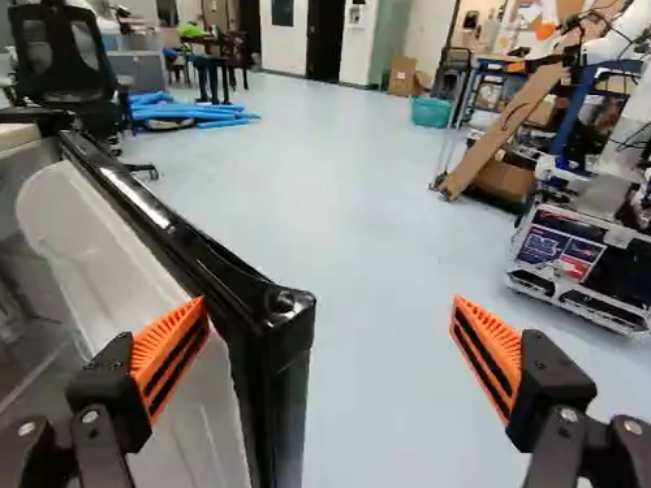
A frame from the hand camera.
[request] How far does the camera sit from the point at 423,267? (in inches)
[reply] 60.5 in.
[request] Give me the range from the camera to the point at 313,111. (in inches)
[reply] 168.5 in.
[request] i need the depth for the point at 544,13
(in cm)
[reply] 364.6 cm.
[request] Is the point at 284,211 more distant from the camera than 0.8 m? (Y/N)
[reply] Y.
